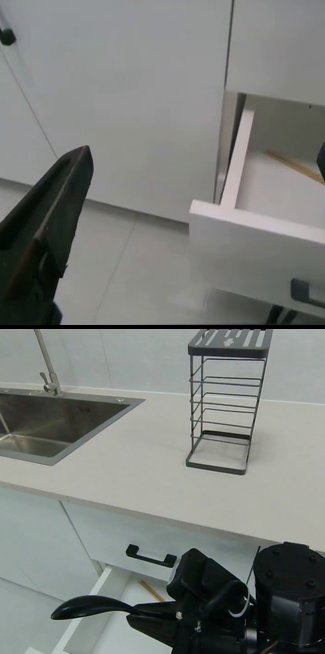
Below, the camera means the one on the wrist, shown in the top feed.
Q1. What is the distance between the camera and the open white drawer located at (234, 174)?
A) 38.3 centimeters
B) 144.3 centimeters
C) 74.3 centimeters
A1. A)

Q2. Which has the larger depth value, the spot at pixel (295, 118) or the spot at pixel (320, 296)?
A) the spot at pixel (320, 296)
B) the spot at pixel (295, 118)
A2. B)

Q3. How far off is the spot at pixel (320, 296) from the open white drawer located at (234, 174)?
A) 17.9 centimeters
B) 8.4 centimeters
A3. A)

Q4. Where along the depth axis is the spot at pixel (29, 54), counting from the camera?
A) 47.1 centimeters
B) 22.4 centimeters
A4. A)

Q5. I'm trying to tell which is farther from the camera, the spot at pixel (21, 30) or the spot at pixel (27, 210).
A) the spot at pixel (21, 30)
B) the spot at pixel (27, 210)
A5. A)

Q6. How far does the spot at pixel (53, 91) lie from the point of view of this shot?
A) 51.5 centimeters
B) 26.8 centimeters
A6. A)

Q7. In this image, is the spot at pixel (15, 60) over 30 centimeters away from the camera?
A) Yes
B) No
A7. A)

